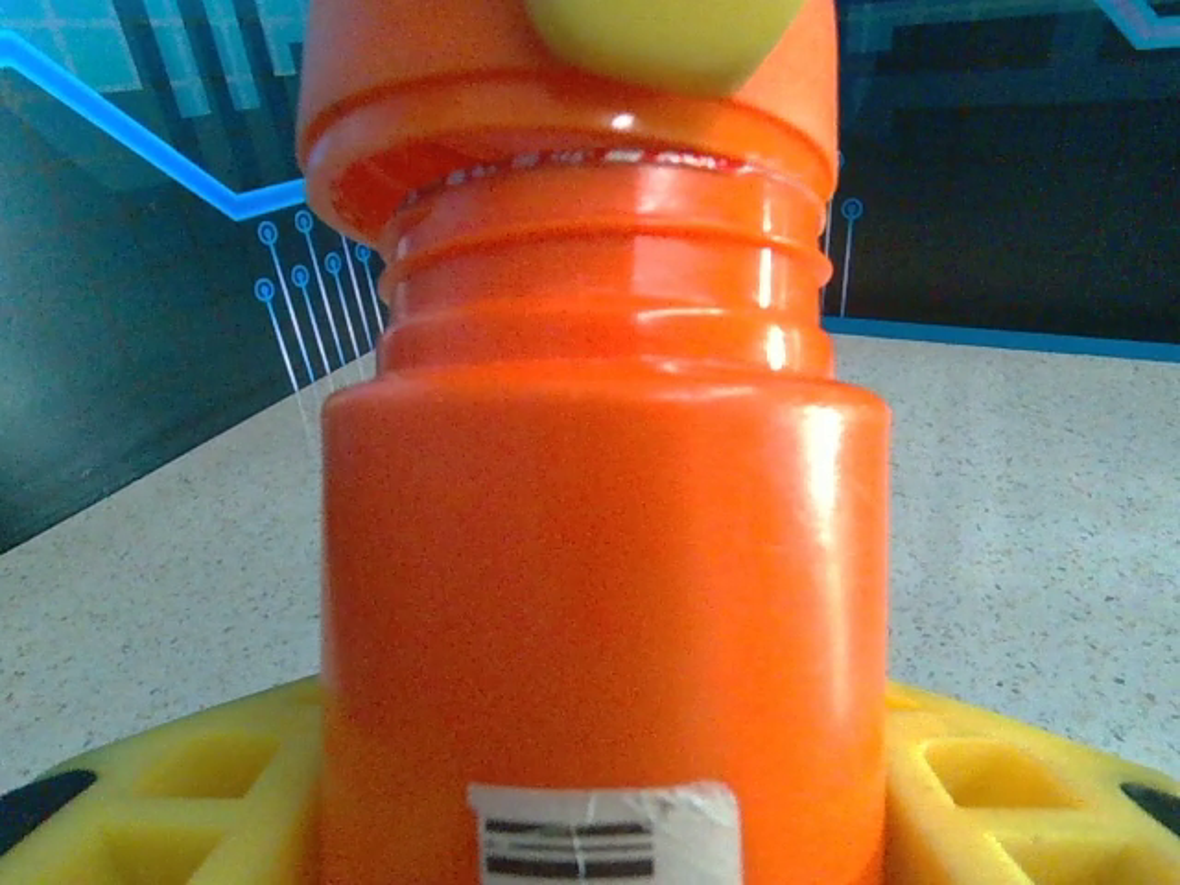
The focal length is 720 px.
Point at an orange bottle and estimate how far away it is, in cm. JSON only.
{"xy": [609, 478], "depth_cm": 4.4}
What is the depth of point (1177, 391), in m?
0.467
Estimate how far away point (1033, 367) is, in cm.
51.5
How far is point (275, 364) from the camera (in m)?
0.567
